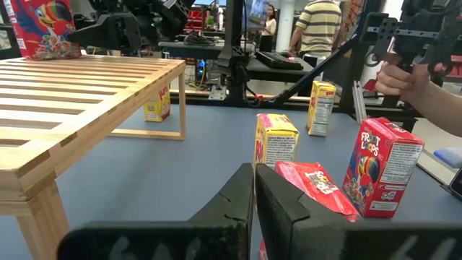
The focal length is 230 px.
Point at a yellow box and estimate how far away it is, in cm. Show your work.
Pixel: (323, 90)
Edge pixels: (315, 135), (325, 81)
Span in pixels = sqrt((325 - 315)^2 + (135 - 81)^2) = 55 px
True span ≈ 13.0 cm
Distance from the camera = focal length * true span / span in pixels = 230 * 13.0 / 55 = 54.4 cm
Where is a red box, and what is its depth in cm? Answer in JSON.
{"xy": [387, 150], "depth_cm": 28.8}
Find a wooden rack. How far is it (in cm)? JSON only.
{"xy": [69, 98], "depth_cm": 20.2}
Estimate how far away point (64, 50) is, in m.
0.376
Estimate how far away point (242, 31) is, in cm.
67.9
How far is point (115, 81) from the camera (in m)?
0.267
